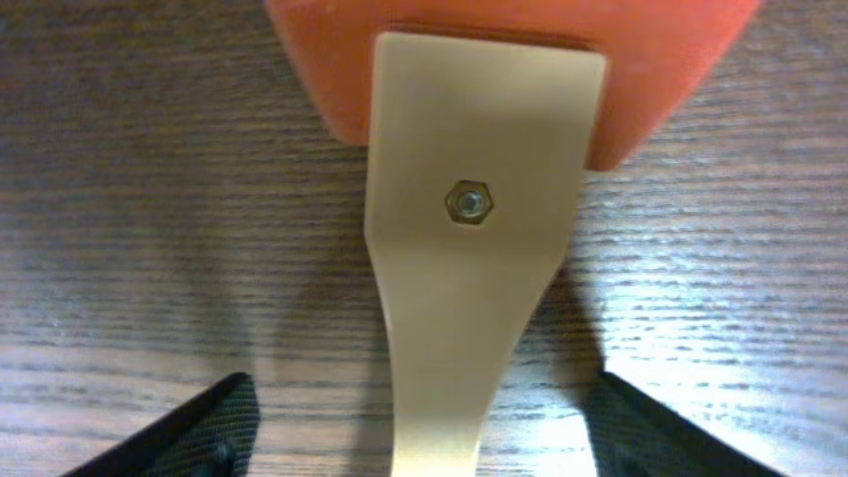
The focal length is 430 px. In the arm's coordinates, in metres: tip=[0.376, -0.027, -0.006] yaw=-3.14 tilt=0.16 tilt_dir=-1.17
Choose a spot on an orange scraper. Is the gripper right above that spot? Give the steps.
Orange scraper: pixel (498, 94)
Going straight down, the gripper lands at: (419, 395)
Gap right in the image ≈ 0.013 m
Gap up in the image ≈ 0.062 m
Image right, in the arm's axes = (cos(yaw), sin(yaw)) = (cos(-3.14), sin(-3.14)) = (-1.000, -0.002)
Image up, in the arm's axes = (-sin(yaw), cos(yaw)) = (0.002, -1.000)
Move = gap right × image right + gap up × image up = 0.013 × (-1.000, -0.002) + 0.062 × (0.002, -1.000) = (-0.013, -0.062) m
New position = tip + move = (0.376, -0.027) + (-0.013, -0.062) = (0.363, -0.089) m
Distance to move = √((-0.013)² + (-0.062)²) = 0.063 m
Lined up (within 0.02 m)? 0.063 ≥ 0.02, so no
